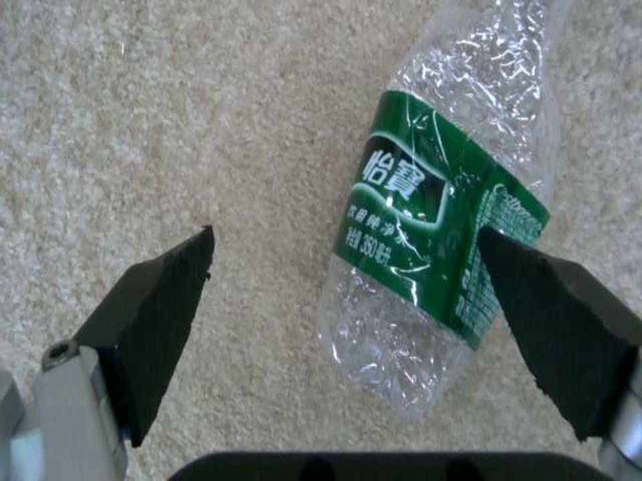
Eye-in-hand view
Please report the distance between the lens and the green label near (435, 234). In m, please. 0.118
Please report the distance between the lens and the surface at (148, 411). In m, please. 0.082
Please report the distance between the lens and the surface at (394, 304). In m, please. 0.121
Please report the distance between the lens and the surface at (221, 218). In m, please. 0.175
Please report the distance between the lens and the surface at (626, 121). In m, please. 0.153
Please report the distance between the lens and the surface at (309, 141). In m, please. 0.169
